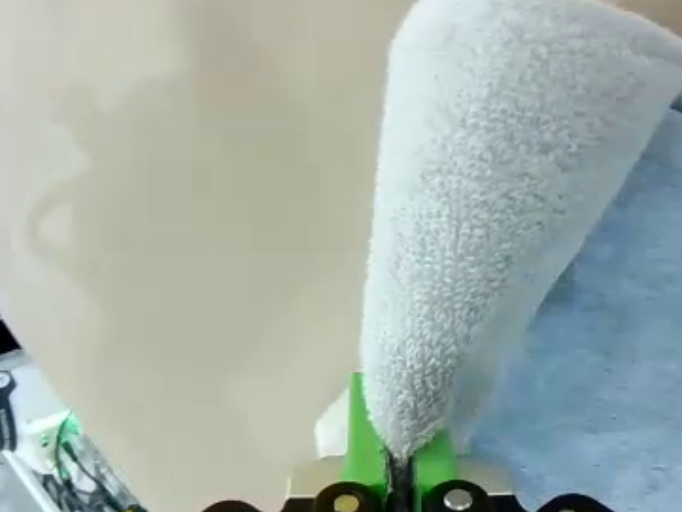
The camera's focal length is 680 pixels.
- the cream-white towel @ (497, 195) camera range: 0.126 m.
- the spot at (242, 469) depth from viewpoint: 0.470 m.
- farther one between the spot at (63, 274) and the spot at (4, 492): The spot at (4, 492).
